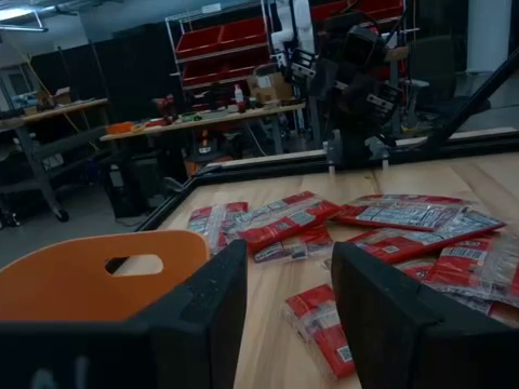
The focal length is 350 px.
Is it false that the orange basket at (57,286) sits left of the photo's centre?
no
Is it true that the part of the orange basket at (57,286) is anywhere but the left half of the image?
no
